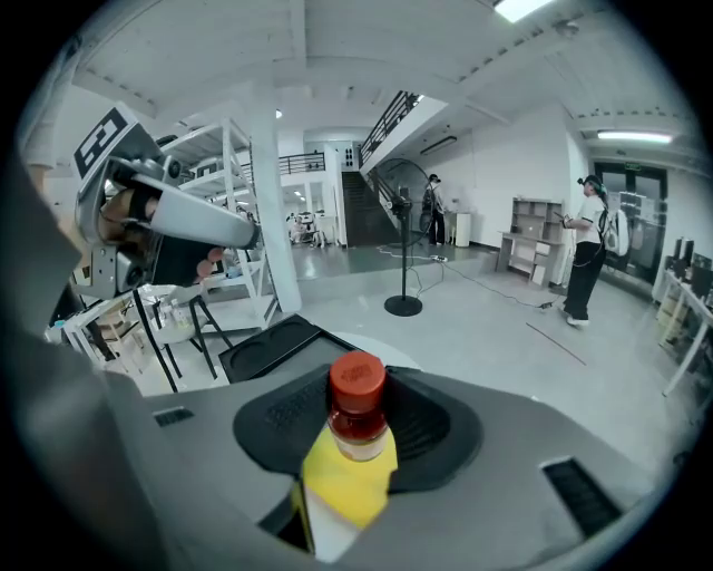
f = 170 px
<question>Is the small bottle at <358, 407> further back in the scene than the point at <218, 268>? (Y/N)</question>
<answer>N.</answer>
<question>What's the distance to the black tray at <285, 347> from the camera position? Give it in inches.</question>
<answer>11.8 in.</answer>
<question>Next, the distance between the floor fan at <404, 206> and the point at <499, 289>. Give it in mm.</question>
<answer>1821 mm.</answer>
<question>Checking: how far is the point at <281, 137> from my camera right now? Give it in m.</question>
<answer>5.374 m.</answer>
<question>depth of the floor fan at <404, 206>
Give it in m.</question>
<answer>1.385 m.</answer>
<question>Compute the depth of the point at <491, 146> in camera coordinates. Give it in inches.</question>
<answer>84.0 in.</answer>
